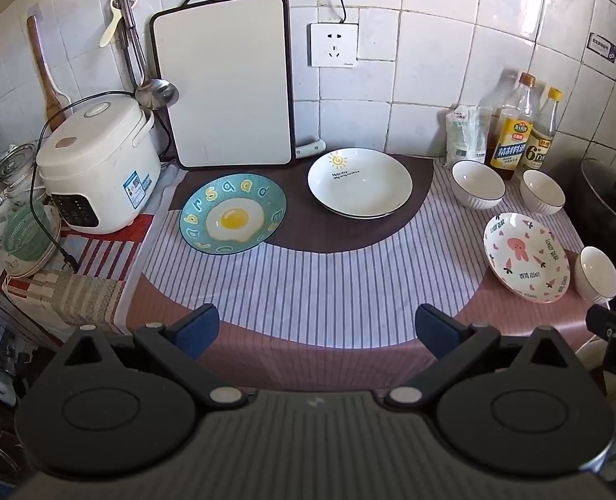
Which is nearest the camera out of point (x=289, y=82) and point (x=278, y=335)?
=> point (x=278, y=335)
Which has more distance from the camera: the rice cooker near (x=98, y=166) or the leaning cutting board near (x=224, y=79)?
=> the leaning cutting board
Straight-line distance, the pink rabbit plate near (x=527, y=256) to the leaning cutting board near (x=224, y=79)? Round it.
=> approximately 68 cm
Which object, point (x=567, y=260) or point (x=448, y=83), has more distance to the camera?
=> point (x=448, y=83)
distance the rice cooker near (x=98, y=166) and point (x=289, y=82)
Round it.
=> approximately 38 cm
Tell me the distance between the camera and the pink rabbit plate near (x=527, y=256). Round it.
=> approximately 47 cm
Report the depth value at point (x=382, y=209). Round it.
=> approximately 55 cm
